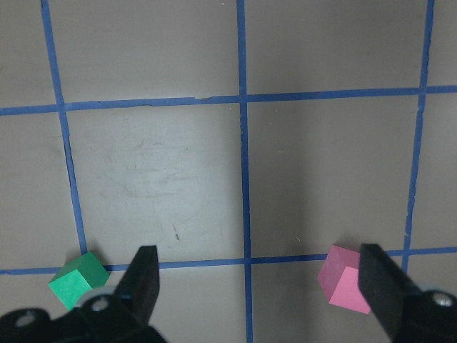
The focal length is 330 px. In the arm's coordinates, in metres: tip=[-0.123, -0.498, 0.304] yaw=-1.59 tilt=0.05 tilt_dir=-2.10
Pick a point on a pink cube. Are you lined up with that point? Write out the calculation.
Pink cube: pixel (338, 274)
Where the gripper would land: (238, 148)
Offset right in the image ≈ 0.131 m
Offset up in the image ≈ -0.170 m
Image right, in the arm's axes = (cos(yaw), sin(yaw)) = (cos(-1.59), sin(-1.59)) = (-0.019, -1.000)
Image up, in the arm's axes = (-sin(yaw), cos(yaw)) = (1.000, -0.019)
Move = offset right × image right + offset up × image up = 0.131 × (-0.019, -1.000) + (-0.170) × (1.000, -0.019) = (-0.172, -0.128) m
Goal = tip + move = (-0.123, -0.498) + (-0.172, -0.128) = (-0.295, -0.626) m
Distance to move = √((-0.172)² + (-0.128)²) = 0.214 m
Lined up (within 0.02 m)? 0.214 ≥ 0.02, so no
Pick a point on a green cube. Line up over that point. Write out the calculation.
Green cube: pixel (83, 274)
Where the gripper would land: (238, 148)
Offset right in the image ≈ -0.214 m
Offset up in the image ≈ -0.162 m
Image right, in the arm's axes = (cos(yaw), sin(yaw)) = (cos(-1.59), sin(-1.59)) = (-0.019, -1.000)
Image up, in the arm's axes = (-sin(yaw), cos(yaw)) = (1.000, -0.019)
Move = offset right × image right + offset up × image up = -0.214 × (-0.019, -1.000) + (-0.162) × (1.000, -0.019) = (-0.158, 0.217) m
Goal = tip + move = (-0.123, -0.498) + (-0.158, 0.217) = (-0.281, -0.281) m
Distance to move = √((-0.158)² + 0.217²) = 0.268 m
Lined up already (within 0.02 m)? 0.268 ≥ 0.02, so no
